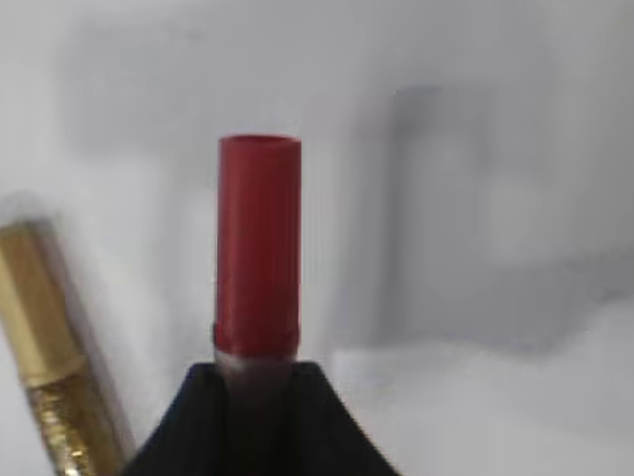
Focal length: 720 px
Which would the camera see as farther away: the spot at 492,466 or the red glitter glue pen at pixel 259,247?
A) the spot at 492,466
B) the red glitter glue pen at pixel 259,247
A)
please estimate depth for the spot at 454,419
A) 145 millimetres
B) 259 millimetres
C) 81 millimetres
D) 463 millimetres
A)
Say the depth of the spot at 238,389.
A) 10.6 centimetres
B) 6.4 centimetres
A)
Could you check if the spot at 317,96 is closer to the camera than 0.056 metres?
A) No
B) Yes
A)
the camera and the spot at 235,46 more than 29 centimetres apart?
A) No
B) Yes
A)
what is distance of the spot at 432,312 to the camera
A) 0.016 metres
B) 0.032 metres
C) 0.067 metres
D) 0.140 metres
D)
